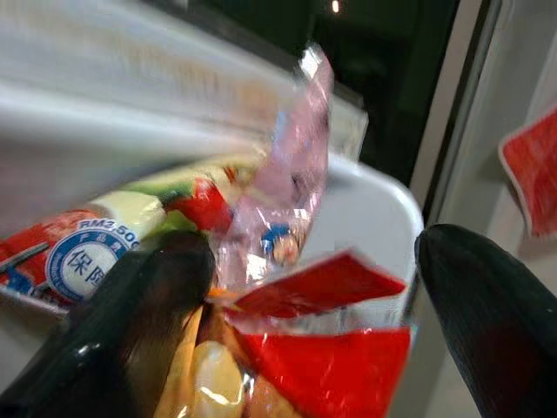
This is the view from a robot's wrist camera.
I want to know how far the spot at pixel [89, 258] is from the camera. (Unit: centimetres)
8.5 cm.

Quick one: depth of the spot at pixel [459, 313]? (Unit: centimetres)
8.0 cm.

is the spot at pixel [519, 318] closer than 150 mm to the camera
Yes.

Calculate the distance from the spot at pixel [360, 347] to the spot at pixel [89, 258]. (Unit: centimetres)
7.0 cm.

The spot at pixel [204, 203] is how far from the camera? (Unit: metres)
0.107 m.

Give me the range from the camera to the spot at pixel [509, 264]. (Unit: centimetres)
7.2 cm.

